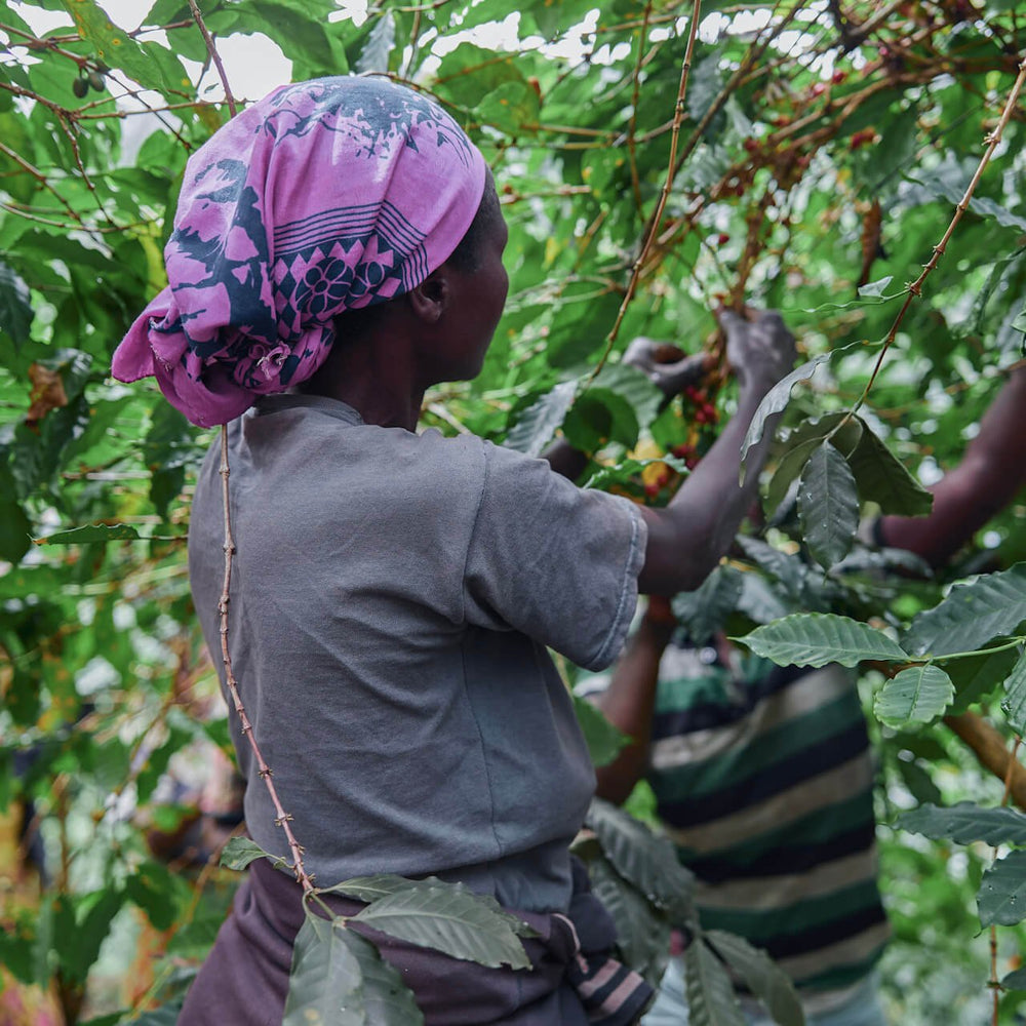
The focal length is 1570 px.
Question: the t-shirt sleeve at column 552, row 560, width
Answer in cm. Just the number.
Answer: 16

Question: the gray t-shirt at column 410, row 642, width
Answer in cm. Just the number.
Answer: 46

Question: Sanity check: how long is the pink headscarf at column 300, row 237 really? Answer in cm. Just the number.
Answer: 34

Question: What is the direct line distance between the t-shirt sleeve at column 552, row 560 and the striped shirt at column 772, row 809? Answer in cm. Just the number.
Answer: 109

